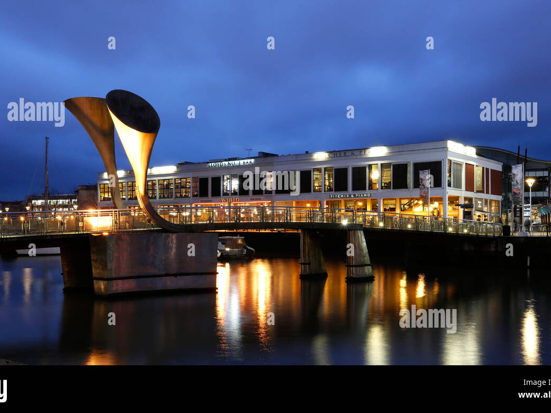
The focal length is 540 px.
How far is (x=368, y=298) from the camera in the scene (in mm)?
31823

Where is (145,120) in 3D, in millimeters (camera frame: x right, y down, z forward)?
(-7117, -4716, 29261)

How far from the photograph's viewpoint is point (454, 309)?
2834 centimetres

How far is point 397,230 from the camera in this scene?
4141 cm

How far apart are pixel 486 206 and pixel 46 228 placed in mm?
62321

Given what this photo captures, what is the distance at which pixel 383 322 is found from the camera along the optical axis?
972 inches

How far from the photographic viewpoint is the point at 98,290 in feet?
96.0

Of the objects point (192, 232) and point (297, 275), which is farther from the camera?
point (297, 275)

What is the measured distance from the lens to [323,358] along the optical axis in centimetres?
1826

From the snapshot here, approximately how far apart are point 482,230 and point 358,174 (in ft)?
84.6

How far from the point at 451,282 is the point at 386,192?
31063 millimetres

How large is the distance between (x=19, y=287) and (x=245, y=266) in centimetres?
2087

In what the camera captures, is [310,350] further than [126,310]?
No

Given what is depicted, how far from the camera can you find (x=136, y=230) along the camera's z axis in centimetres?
2982

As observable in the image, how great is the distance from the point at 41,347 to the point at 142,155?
12677 millimetres

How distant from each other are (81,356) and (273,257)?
151 ft

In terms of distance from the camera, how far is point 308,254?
1633 inches

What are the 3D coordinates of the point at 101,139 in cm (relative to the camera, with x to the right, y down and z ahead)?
(-1021, -395, 3146)

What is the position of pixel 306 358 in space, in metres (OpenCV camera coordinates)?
(1.04, 5.13, 18.16)

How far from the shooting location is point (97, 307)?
88.7 ft
